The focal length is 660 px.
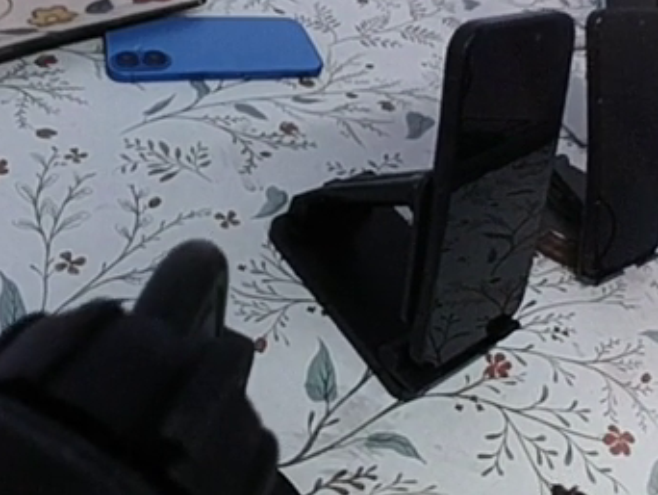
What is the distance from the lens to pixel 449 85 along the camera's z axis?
8.06 inches

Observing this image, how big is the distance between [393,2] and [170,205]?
0.32 m

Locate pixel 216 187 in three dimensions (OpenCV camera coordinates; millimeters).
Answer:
(-60, -32, 344)

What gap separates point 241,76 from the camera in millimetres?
413

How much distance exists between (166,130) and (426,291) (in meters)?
0.19

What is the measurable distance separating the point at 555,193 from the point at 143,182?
0.24 metres

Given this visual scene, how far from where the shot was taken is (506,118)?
22.6cm

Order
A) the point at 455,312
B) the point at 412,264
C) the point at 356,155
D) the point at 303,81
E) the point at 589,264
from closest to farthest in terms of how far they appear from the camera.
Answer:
the point at 412,264, the point at 455,312, the point at 589,264, the point at 356,155, the point at 303,81

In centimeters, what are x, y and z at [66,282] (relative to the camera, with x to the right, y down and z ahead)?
(-11.9, 1.7, 28.3)

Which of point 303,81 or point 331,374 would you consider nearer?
point 331,374

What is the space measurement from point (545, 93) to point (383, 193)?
84 mm

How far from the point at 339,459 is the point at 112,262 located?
13.7 centimetres

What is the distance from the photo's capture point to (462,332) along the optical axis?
27.9cm

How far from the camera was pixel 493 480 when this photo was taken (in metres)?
0.27

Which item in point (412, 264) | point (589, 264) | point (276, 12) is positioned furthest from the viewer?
point (276, 12)

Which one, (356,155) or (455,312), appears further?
(356,155)

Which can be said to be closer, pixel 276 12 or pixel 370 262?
pixel 370 262

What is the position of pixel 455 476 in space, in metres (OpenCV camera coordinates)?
(0.054, 0.097, 0.265)

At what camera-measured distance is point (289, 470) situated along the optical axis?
251 millimetres

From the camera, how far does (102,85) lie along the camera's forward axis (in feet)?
1.25

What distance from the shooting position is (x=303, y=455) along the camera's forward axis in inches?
10.12

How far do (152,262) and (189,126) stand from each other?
0.11 meters

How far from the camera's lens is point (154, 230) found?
1.035 ft
